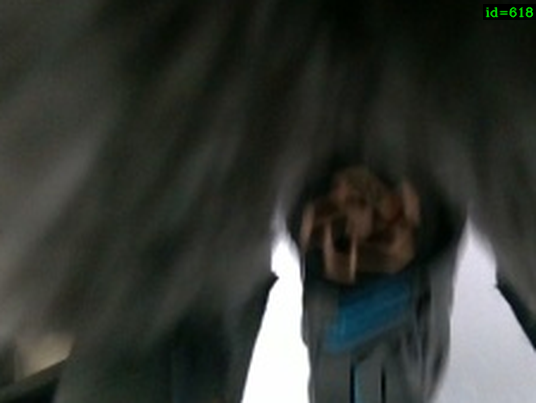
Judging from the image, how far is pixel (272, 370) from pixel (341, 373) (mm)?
118 millimeters

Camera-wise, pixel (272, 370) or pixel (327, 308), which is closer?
Pixel (327, 308)

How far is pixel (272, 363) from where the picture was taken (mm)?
193 millimeters

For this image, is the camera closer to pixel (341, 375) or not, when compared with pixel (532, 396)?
Yes

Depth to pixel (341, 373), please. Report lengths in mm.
79 millimeters

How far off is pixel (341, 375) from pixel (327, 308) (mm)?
10 millimeters

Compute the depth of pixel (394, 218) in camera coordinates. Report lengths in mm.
83 millimeters

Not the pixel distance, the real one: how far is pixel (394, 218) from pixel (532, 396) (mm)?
130 millimeters

